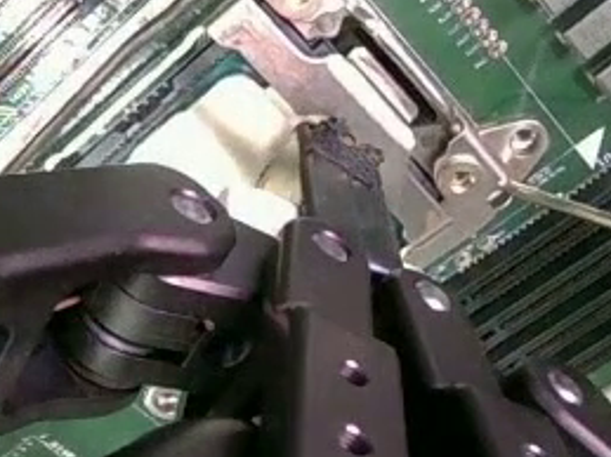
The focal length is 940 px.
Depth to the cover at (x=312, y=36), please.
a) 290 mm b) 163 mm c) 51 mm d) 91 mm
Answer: b
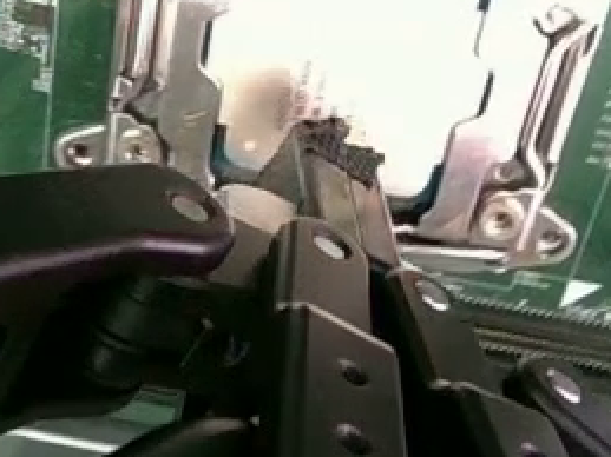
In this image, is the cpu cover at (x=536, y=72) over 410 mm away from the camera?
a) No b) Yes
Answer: a
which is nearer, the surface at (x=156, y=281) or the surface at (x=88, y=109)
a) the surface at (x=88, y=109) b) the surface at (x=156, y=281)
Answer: b
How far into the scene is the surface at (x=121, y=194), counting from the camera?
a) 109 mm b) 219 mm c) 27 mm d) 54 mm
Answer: a
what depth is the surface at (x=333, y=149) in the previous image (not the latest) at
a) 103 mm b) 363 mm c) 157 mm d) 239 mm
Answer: c
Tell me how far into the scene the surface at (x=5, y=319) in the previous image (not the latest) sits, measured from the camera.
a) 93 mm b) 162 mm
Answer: a
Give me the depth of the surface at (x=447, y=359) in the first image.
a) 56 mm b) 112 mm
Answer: b
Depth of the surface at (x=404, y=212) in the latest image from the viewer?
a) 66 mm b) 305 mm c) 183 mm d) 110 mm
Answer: c
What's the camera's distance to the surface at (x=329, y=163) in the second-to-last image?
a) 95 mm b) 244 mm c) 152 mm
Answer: c
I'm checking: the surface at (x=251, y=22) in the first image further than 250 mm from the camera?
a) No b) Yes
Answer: a
